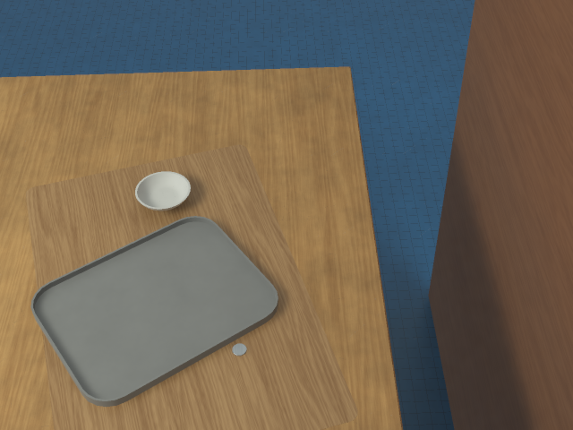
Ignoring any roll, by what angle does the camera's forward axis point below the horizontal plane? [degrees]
44
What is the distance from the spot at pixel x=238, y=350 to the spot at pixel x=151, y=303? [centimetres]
14.1
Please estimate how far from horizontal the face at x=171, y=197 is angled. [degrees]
0
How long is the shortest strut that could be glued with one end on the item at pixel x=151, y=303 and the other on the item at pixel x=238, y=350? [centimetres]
0.7
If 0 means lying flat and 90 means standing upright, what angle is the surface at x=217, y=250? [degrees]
0
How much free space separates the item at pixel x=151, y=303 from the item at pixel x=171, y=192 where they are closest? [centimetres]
2.2
